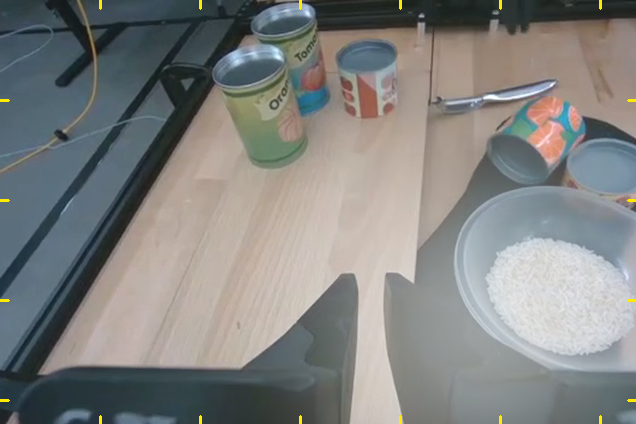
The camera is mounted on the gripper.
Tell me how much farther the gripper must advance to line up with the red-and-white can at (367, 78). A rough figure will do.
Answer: 0.32 metres.
